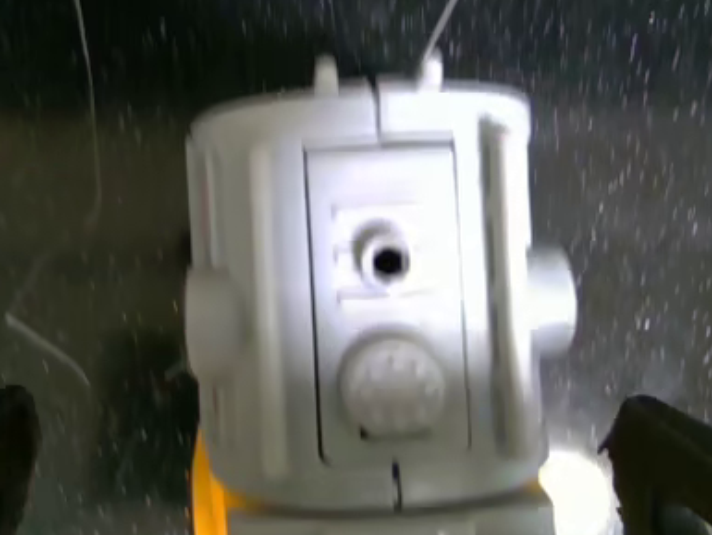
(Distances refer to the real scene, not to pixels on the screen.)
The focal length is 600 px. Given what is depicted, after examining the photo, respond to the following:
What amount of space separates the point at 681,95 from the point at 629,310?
0.05 metres

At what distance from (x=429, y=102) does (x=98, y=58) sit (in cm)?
8.8

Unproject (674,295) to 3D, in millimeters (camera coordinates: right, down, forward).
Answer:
(73, 6, 148)

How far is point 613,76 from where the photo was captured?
146mm

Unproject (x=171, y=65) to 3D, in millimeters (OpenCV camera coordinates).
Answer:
(-42, -46, 131)

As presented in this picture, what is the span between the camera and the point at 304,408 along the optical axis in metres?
0.08

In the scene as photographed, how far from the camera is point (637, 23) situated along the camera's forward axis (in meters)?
0.15

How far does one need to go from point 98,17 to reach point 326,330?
9.9 cm

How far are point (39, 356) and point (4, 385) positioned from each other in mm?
10

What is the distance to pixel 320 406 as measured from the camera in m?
0.08

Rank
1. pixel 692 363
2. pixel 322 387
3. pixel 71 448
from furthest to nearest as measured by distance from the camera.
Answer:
pixel 692 363, pixel 71 448, pixel 322 387

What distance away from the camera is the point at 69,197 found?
0.13 m

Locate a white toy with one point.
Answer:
[368, 286]

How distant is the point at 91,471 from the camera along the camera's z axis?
12.8 centimetres

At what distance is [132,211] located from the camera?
0.13 meters

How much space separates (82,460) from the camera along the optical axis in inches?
5.03

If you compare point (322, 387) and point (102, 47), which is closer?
point (322, 387)
